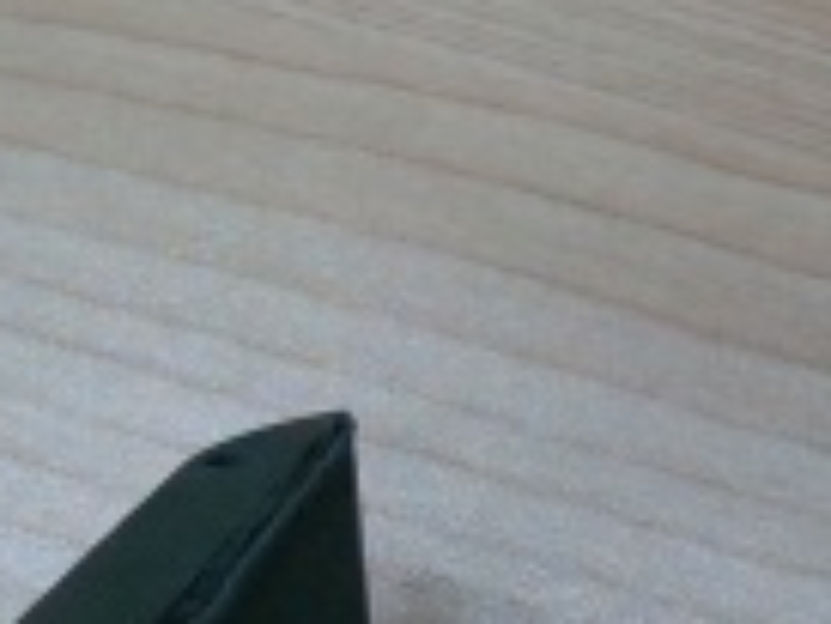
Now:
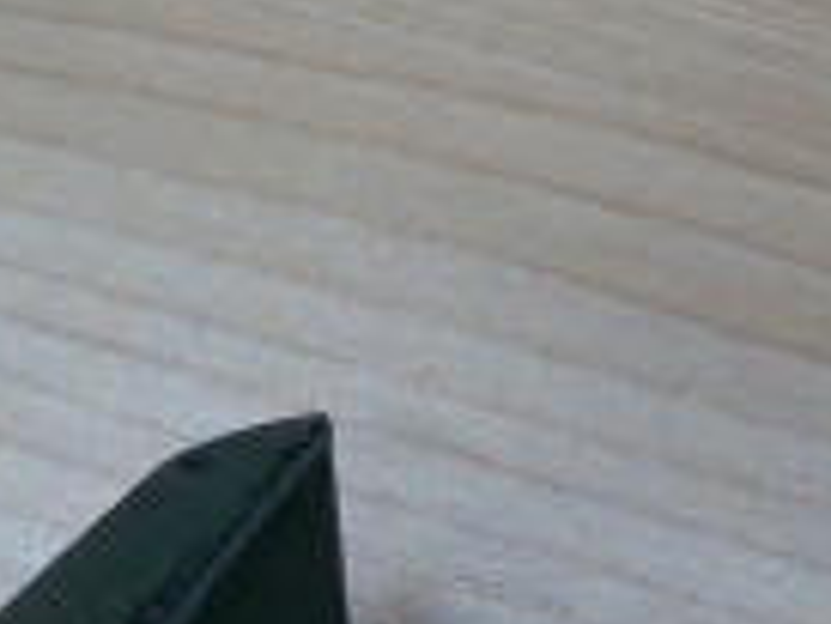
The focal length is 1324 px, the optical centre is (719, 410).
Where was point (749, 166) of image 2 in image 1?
[721, 167]
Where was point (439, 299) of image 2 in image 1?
[411, 301]
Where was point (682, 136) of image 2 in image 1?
[655, 136]
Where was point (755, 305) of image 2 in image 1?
[726, 307]
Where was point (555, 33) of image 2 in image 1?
[528, 33]
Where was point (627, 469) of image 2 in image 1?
[598, 471]
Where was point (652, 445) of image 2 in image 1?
[622, 447]
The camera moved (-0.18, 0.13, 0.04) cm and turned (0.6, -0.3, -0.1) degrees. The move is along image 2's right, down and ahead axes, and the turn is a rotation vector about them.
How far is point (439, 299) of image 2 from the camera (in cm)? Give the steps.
Match in image 1: (411, 301)
Lens distortion: small
Without the rotation = (411, 301) rotated by (-0.6, 0.3, 0.1) degrees = (419, 315)
Disparity in x = 419 - 439 = -20 px
Pixels from centre = 419 - 719 = -300 px
Depth = (focal length * move right - pixels from centre * move ahead) / disparity = (1324 * (-0.18) - (-300) * 0.04) / (-20) = (-238.32 - (-12)) / (-20) = -226.32 / (-20) = 11.3 cm
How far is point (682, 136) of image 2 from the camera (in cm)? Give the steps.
Match in image 1: (655, 136)
Lens distortion: small
Without the rotation = (655, 136) rotated by (-0.6, 0.3, 0.1) degrees = (663, 150)
Disparity in x = 663 - 682 = -19 px
Pixels from centre = 663 - 719 = -56 px
Depth = (focal length * move right - pixels from centre * move ahead) / disparity = (1324 * (-0.18) - (-56) * 0.04) / (-19) = (-238.32 - (-2.24)) / (-19) = -236.08 / (-19) = 12.4 cm
